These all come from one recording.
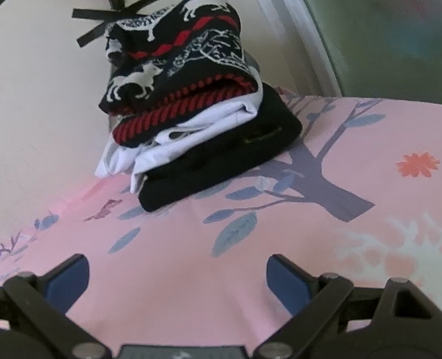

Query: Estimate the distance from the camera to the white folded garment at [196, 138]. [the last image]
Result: It's 30.4 cm away.
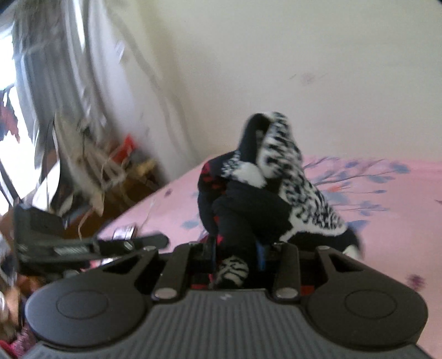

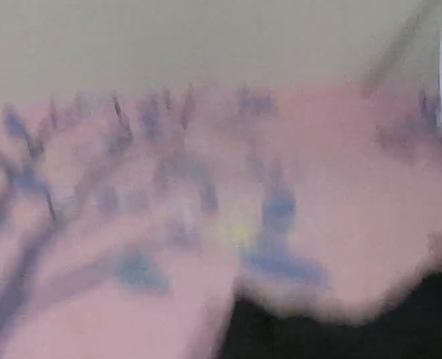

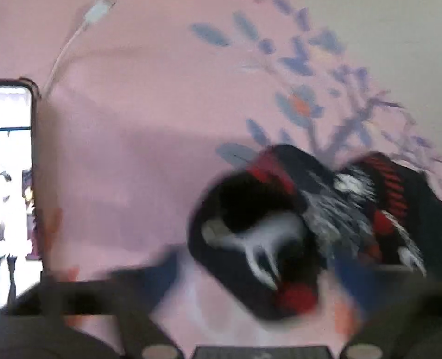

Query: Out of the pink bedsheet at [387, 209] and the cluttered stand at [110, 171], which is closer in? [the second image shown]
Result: The pink bedsheet.
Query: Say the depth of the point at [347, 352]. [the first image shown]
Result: That's 5.6 cm.
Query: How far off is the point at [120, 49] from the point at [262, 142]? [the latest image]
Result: Estimated: 12.6 cm.
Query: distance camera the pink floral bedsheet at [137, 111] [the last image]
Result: Somewhere near 20.9 cm.
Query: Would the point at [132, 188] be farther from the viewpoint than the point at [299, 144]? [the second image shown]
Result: yes
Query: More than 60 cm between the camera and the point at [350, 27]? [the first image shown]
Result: no
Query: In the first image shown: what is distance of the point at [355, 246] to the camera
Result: Approximately 15.9 cm.
